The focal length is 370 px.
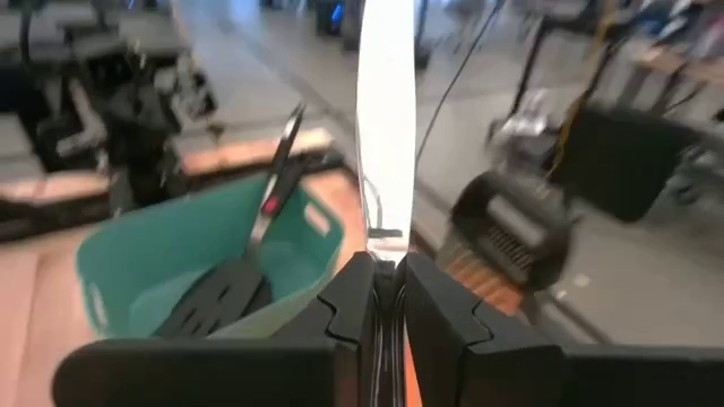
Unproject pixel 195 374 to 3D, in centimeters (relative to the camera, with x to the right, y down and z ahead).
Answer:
(-1.5, 1.6, 3.4)

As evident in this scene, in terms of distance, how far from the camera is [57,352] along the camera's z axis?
0.421 metres

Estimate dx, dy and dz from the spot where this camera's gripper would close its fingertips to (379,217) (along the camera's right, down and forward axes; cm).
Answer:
(-0.4, -1.5, 0.3)

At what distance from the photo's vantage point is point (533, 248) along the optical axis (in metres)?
0.310

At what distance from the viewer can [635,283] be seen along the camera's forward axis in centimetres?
182.8

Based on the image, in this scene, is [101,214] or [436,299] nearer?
[436,299]

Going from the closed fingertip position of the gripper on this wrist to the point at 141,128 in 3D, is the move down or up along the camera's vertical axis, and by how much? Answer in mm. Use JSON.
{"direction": "up", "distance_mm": 105}

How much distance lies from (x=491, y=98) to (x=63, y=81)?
3403 millimetres

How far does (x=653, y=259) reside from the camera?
1982 mm

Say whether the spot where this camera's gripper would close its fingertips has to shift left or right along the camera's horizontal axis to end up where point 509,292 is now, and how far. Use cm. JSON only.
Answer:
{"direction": "right", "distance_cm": 12.7}

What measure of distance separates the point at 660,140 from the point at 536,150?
1.079m

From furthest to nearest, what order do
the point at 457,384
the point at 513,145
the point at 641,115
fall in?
the point at 513,145 > the point at 641,115 > the point at 457,384

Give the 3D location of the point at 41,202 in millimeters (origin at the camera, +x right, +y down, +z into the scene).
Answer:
(-497, -5, 567)

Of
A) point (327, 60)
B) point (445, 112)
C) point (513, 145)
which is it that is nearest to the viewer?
point (513, 145)

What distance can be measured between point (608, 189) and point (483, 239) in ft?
5.880

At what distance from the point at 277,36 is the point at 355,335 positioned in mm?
4955

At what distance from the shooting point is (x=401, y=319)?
100 mm

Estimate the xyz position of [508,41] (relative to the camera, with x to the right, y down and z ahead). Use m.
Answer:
(2.109, -2.325, 5.132)

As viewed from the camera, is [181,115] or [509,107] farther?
[509,107]

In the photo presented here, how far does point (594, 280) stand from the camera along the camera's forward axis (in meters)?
1.824

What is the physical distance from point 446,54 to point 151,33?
13.480 feet

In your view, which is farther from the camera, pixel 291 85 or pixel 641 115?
pixel 291 85

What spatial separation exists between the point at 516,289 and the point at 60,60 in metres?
1.041

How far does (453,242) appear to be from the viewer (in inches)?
15.53

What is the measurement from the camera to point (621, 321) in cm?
164.1

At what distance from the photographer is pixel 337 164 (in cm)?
78.6

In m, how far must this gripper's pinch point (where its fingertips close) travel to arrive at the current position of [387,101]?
0.052
